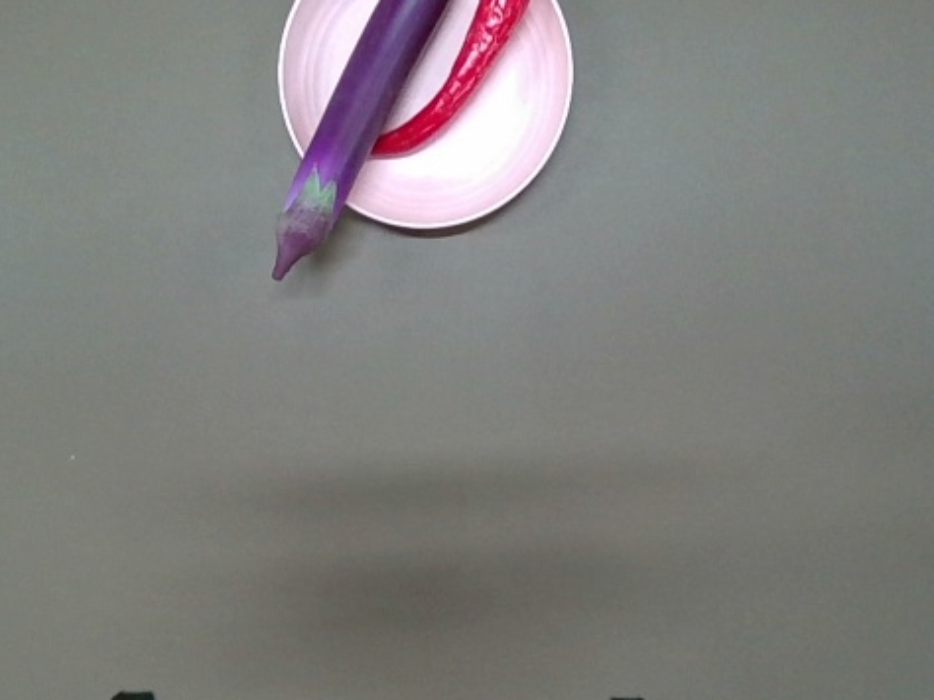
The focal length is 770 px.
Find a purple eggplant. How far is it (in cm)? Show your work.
Location: (402, 20)
Edge pixels: (334, 91), (384, 117)
Apparent size = sqrt((384 - 334)^2 + (117 - 91)^2) = 56 px
True size: about 3.5 cm
Depth = focal length * true size / apparent size = 770 * 3.5 / 56 = 48.1 cm
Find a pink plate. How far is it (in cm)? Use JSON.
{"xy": [491, 152], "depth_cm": 53.1}
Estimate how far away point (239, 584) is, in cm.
59.4
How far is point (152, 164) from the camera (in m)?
0.545
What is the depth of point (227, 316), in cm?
56.0
